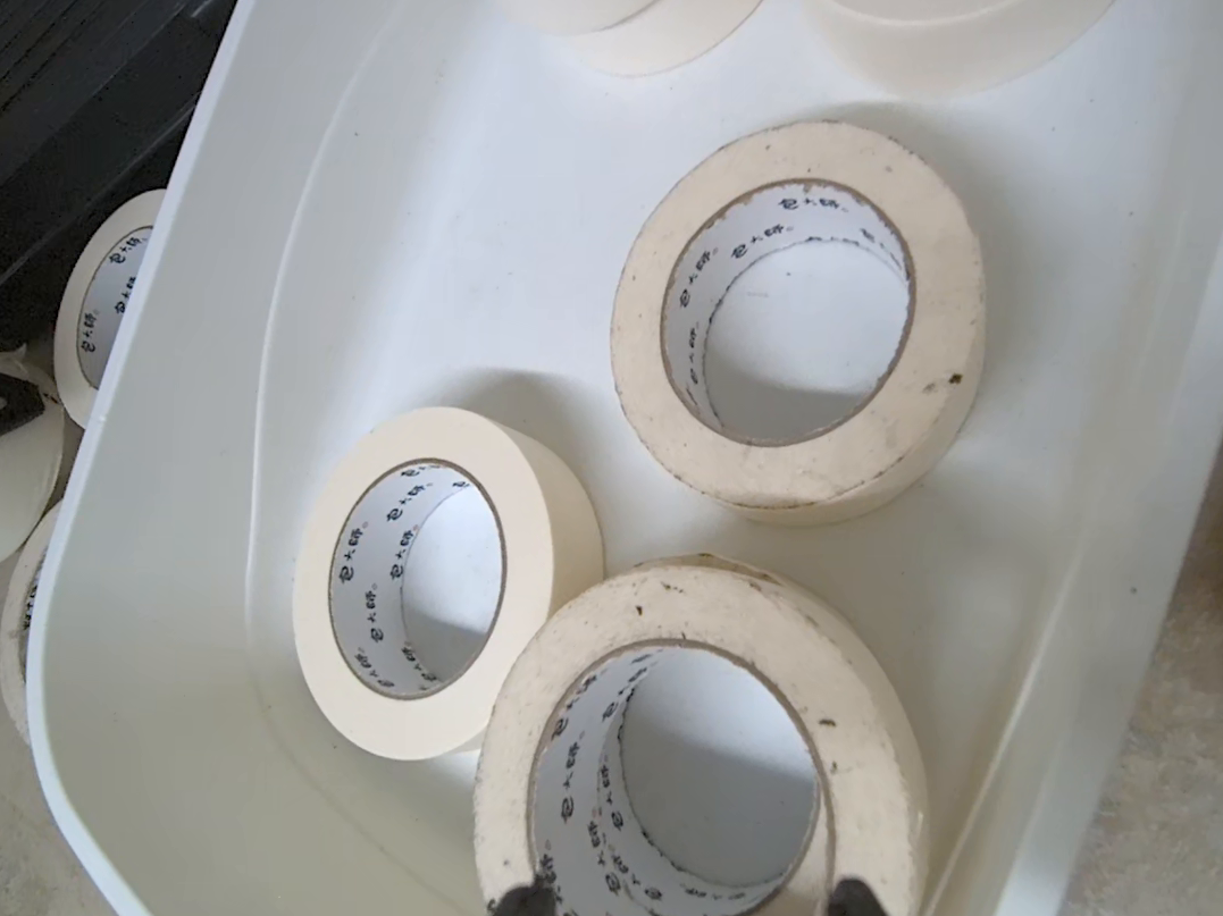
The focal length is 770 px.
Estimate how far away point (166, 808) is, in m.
0.262
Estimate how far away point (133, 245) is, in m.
0.391
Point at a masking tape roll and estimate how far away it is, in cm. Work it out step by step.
Location: (809, 183)
Opposite edges: (797, 124), (797, 522)
Apparent size = 522 - 124 = 398 px
Real size: about 11.9 cm
Depth = focal length * real size / apparent size = 770 * 11.9 / 398 = 23.0 cm
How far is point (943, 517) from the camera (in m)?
0.244
